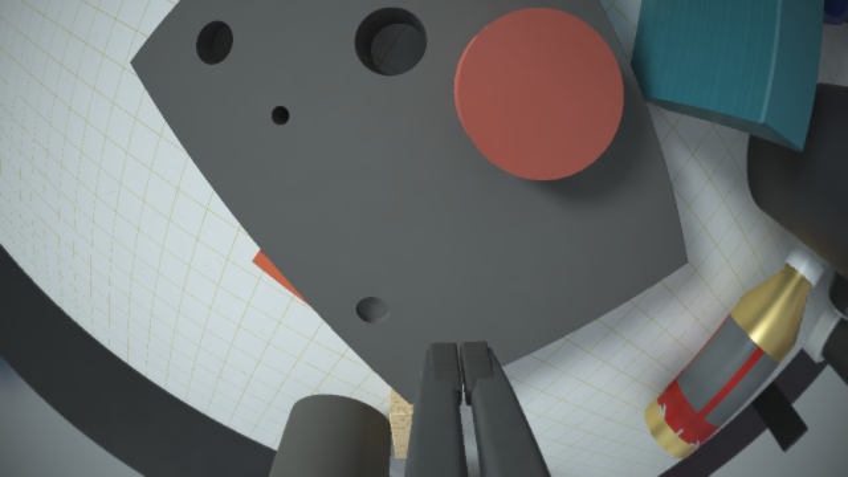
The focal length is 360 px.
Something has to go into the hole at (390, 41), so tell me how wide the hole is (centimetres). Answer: 2.2
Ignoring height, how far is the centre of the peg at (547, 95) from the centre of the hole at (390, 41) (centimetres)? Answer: 4.7
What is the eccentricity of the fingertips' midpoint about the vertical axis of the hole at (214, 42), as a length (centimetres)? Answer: 12.0
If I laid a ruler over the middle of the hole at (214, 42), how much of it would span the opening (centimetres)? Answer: 1.6
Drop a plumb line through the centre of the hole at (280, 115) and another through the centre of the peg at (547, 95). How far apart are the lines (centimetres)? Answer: 8.2
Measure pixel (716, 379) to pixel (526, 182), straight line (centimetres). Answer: 19.7
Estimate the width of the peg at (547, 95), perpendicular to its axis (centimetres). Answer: 5.1
